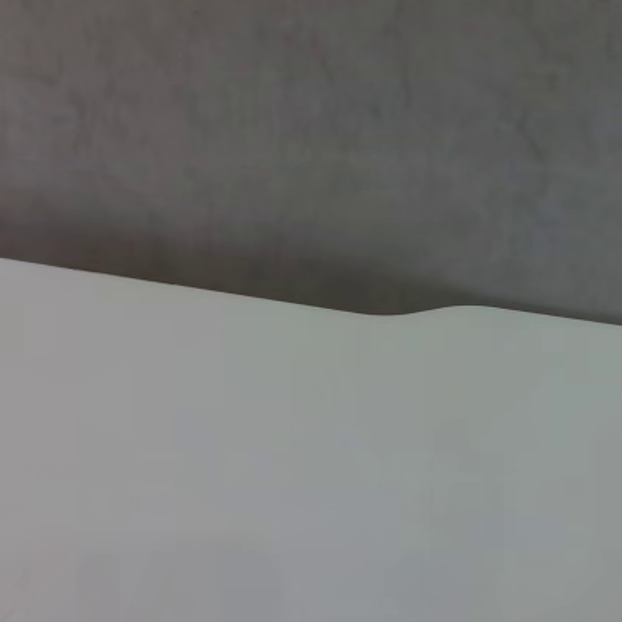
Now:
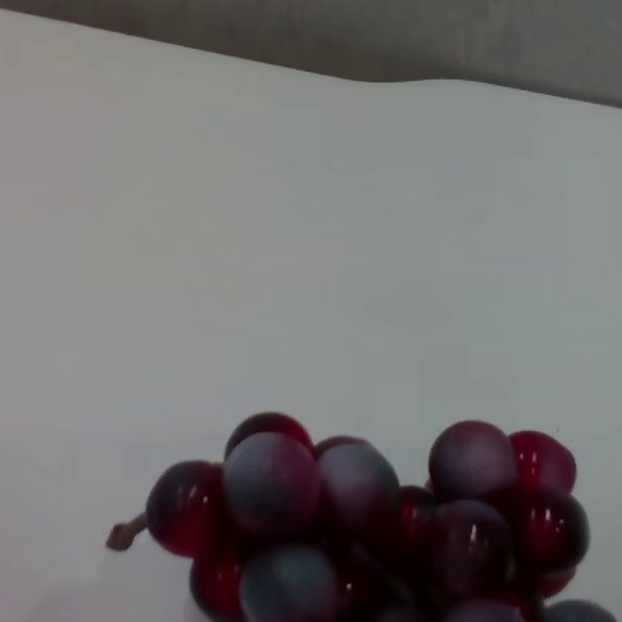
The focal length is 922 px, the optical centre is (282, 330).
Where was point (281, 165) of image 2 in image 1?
[304, 418]
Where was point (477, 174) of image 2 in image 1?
[491, 414]
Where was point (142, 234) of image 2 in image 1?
[174, 511]
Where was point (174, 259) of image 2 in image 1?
[204, 537]
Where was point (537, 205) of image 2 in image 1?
[550, 446]
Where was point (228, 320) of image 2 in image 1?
[255, 606]
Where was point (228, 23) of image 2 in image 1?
[251, 260]
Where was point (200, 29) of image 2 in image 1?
[226, 266]
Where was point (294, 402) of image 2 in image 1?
out of view
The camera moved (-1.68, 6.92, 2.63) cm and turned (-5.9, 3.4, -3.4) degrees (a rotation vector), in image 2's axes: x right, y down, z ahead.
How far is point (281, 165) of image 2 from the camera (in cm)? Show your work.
Same point in image 1: (304, 418)
Lens distortion: small
With the camera's turn undone = (304, 418) rotated by (5.9, -3.4, 3.4) degrees = (247, 322)
Shift in y = 322 - 165 = 157 px
Pixels from centre = 322 - 330 = -8 px
Depth = (focal length * move down - pixels from centre * move ahead) / shift = (922 * 6.92 - (-8) * 2.63) / 157 = (6380.24 - (-21.04)) / 157 = 6401.28 / 157 = 40.8 cm
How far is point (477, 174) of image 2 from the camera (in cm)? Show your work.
Same point in image 1: (491, 414)
Lens distortion: small
With the camera's turn undone = (491, 414) rotated by (5.9, -3.4, 3.4) degrees = (431, 329)
Shift in y = 329 - 174 = 155 px
Pixels from centre = 329 - 330 = -1 px
Depth = (focal length * move down - pixels from centre * move ahead) / shift = (922 * 6.92 - (-1) * 2.63) / 155 = (6380.24 - (-2.63)) / 155 = 6382.87 / 155 = 41.2 cm
